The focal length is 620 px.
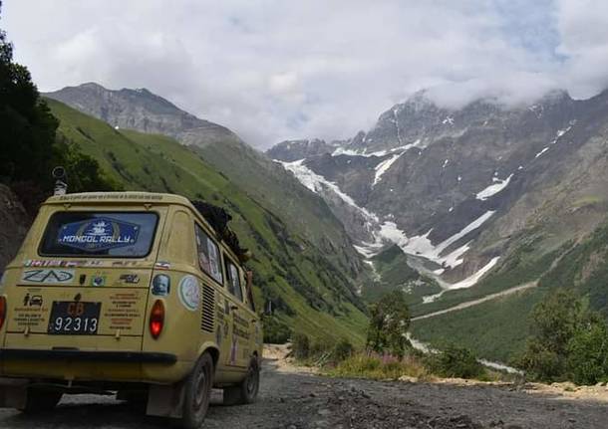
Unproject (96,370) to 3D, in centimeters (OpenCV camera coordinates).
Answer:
(-246, 185, 736)

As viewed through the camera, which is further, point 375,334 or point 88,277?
point 375,334

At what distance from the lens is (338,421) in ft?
29.1

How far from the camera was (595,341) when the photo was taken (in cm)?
3045

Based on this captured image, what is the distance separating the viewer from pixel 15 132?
34938mm

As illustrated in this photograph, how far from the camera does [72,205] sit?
328 inches

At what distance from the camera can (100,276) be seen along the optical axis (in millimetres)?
7574

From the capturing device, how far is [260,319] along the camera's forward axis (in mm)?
13500

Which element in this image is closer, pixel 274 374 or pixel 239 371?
pixel 239 371

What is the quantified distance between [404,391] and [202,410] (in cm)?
806

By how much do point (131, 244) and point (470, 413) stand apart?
21.1 feet

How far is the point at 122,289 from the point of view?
7477mm

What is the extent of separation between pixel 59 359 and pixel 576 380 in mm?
20805

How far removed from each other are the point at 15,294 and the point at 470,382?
16625mm

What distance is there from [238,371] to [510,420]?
14.8 feet

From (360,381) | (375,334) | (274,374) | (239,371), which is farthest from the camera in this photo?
(375,334)

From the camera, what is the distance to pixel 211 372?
855cm

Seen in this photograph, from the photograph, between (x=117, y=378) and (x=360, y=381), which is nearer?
(x=117, y=378)

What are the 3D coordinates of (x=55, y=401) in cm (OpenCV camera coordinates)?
(-365, 275, 912)

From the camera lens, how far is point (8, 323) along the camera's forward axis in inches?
294

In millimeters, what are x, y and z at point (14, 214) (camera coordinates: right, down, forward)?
(-13219, 0, 28391)

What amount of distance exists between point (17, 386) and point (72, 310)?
1.32 metres

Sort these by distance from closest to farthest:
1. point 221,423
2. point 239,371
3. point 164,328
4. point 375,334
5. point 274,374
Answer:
1. point 164,328
2. point 221,423
3. point 239,371
4. point 274,374
5. point 375,334
